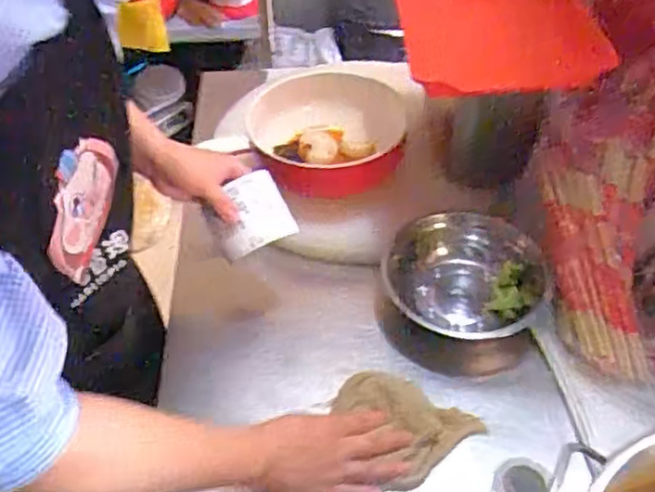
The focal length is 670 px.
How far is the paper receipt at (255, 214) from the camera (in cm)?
73.7
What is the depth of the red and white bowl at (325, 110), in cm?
90.3
